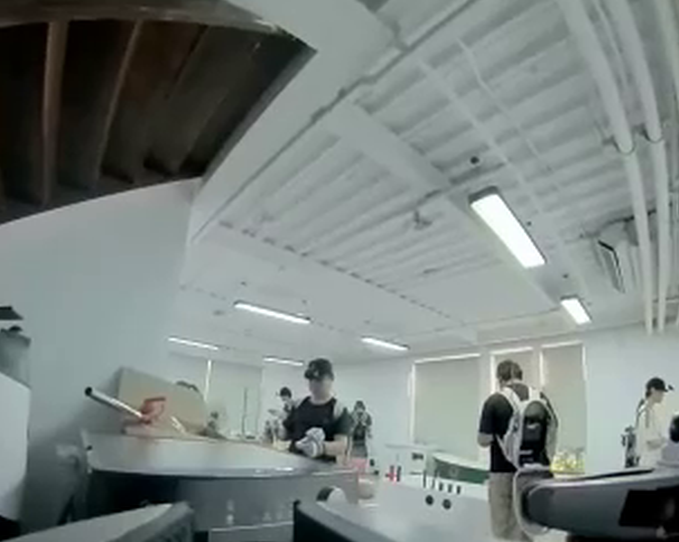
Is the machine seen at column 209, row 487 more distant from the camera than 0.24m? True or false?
True.
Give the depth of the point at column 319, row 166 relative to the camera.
Roughly 2.58m.
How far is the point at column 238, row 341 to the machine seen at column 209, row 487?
Roughly 4.74m.
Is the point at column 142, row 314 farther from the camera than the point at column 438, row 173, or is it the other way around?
The point at column 438, row 173.
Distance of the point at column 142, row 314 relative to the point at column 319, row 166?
Roughly 1.65m.
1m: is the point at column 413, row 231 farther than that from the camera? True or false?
True.
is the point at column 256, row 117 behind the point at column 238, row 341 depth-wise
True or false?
False.
